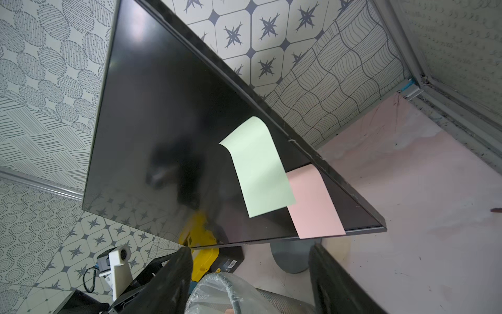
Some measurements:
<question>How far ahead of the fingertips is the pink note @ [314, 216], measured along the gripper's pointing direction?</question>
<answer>~7.8 cm</answer>
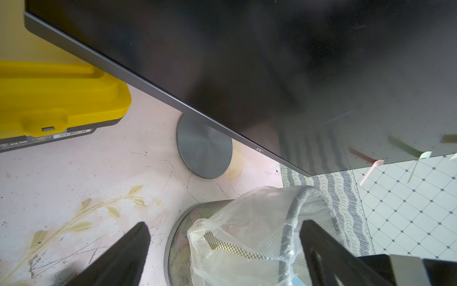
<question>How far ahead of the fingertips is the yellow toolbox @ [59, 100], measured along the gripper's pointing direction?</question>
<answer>~7.3 cm</answer>
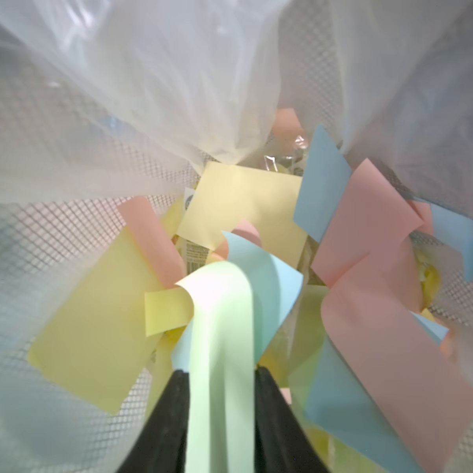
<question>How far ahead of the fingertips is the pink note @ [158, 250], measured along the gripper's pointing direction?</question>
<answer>~7.2 cm</answer>
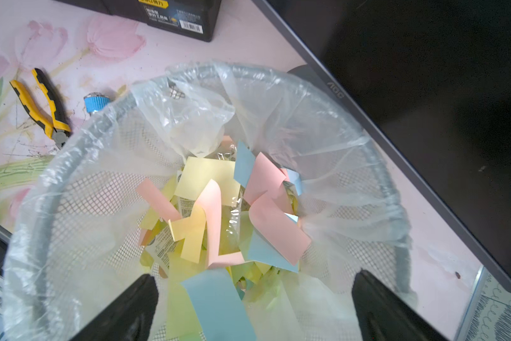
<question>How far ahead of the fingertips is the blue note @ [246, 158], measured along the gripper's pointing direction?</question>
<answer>~17.4 cm</answer>
